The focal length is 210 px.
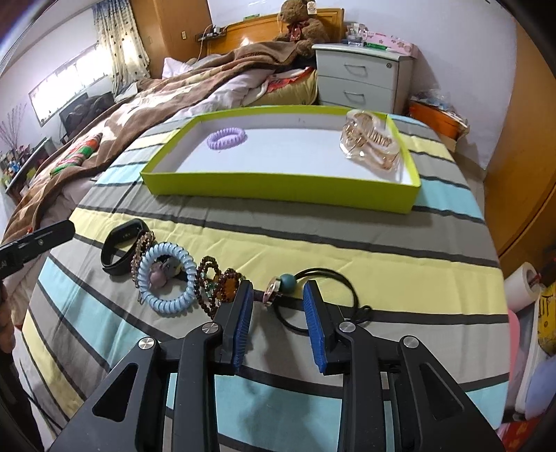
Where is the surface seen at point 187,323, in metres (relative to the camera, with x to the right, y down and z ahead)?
(-0.063, 0.064, 0.133)

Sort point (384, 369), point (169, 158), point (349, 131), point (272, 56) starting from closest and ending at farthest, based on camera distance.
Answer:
1. point (384, 369)
2. point (349, 131)
3. point (169, 158)
4. point (272, 56)

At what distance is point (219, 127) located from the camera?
292 mm

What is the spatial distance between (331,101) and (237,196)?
975 mm

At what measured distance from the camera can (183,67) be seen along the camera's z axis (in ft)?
4.186

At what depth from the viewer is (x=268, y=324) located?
12.9 cm

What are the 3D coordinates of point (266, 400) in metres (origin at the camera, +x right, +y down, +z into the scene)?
(-0.006, 0.099, 0.099)

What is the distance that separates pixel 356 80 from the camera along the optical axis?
0.720 m

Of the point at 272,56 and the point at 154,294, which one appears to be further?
the point at 272,56

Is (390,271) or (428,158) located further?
(428,158)

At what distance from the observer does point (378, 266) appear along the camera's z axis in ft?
0.464

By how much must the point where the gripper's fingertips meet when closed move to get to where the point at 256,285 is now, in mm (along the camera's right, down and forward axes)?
(-15, -1, 17)

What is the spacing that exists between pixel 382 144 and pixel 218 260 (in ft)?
0.606

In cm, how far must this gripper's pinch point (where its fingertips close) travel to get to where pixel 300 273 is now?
2.5

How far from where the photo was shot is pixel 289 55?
32.61 inches

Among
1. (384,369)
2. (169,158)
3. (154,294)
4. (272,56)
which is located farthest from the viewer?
(272,56)

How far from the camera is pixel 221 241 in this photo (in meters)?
0.173

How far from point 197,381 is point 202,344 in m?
0.018

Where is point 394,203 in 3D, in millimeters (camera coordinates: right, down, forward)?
(99, -25, 158)

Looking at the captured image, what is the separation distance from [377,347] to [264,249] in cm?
11.2

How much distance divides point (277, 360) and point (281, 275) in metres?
0.055

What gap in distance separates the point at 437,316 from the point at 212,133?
354mm

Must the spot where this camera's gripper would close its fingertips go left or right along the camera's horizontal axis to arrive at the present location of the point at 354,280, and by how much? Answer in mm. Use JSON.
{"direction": "right", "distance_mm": 53}

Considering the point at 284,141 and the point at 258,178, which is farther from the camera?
the point at 284,141

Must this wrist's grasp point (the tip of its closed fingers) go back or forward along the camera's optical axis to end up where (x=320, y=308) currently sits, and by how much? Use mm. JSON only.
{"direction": "back", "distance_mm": 38}

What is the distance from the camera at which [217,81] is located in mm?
713

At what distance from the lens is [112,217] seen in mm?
217
